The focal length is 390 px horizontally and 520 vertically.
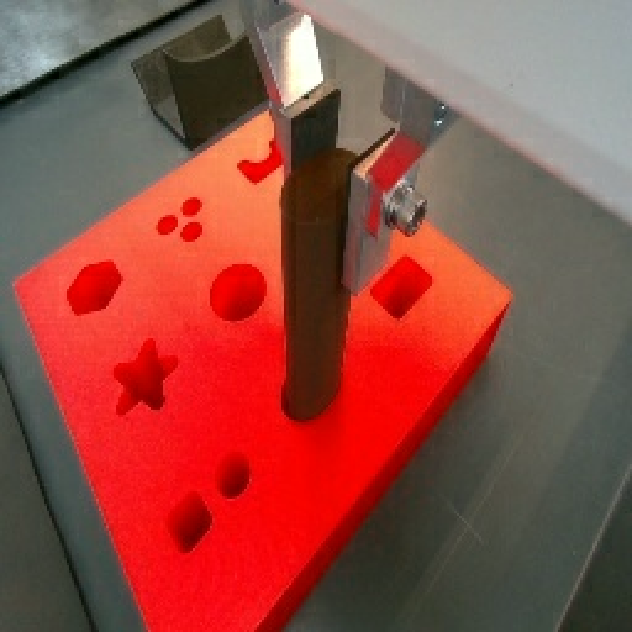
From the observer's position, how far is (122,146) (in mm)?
408

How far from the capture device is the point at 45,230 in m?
0.35

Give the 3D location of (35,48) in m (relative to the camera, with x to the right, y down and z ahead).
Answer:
(-0.335, -0.249, 0.470)

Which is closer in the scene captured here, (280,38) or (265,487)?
(280,38)

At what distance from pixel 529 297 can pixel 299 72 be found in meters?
0.24

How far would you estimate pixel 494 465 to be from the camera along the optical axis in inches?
9.09

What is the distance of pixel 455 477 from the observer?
0.750 ft

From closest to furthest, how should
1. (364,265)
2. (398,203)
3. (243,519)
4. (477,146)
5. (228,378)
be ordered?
(398,203) < (364,265) < (243,519) < (228,378) < (477,146)

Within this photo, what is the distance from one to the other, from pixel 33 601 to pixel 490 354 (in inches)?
11.38

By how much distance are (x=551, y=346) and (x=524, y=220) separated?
9.7cm

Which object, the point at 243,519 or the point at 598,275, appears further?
the point at 598,275

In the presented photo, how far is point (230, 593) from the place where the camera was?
0.16 metres

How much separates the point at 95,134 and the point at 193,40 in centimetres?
13.9

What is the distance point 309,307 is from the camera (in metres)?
0.14

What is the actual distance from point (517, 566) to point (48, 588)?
24.9 cm

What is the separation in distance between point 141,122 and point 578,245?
438 mm

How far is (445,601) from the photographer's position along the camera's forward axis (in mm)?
199

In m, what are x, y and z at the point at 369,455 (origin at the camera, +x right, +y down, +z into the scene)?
(0.029, 0.050, 0.187)

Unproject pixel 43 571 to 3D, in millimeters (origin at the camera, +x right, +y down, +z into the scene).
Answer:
(-143, 102, 207)

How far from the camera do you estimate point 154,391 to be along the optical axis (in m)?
0.23

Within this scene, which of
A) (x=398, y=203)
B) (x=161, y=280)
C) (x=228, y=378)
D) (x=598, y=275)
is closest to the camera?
(x=398, y=203)

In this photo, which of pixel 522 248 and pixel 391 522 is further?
pixel 522 248

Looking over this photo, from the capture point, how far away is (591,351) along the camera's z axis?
264 mm
